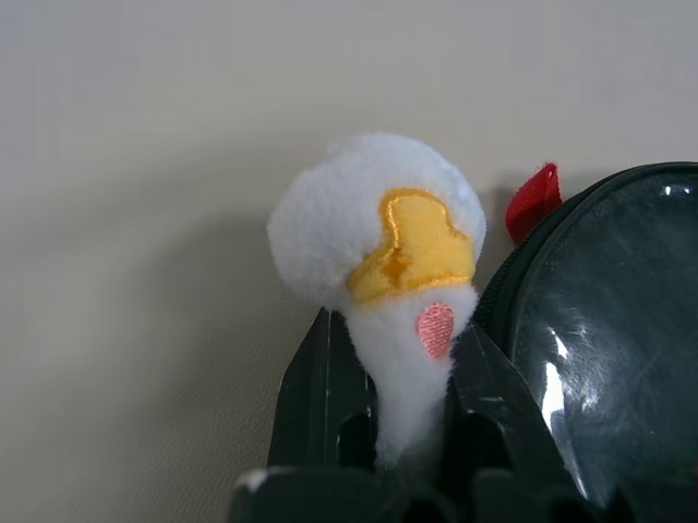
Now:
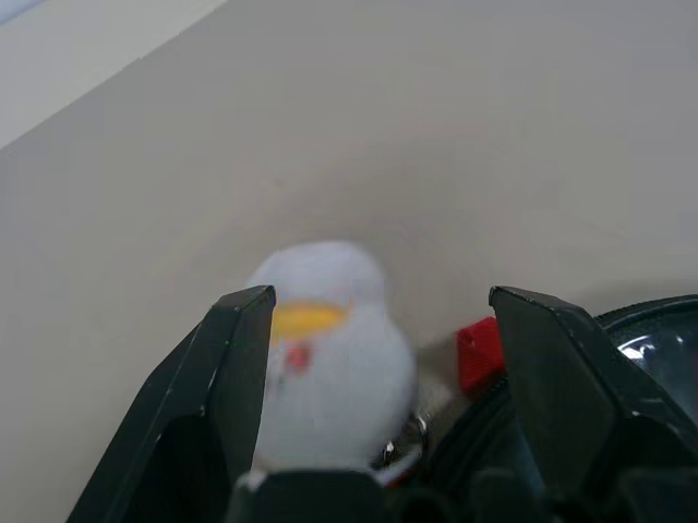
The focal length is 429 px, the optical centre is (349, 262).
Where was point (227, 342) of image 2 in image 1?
on the gripper
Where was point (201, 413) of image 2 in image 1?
on the gripper
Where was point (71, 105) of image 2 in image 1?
out of view
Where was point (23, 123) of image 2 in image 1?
out of view
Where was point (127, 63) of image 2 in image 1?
out of view
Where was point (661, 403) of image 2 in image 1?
on the gripper
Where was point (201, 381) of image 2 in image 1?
on the gripper
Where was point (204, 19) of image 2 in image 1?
out of view
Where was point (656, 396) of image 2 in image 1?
on the gripper
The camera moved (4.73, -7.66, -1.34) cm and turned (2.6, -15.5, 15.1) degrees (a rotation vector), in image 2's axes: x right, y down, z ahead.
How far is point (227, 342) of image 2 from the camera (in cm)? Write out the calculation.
Match in image 1: it moves with the camera, so can't triangulate
Depth by eye ≈ 7.0 cm
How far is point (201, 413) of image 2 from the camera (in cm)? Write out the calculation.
Match in image 1: it moves with the camera, so can't triangulate
Depth by eye ≈ 6.0 cm
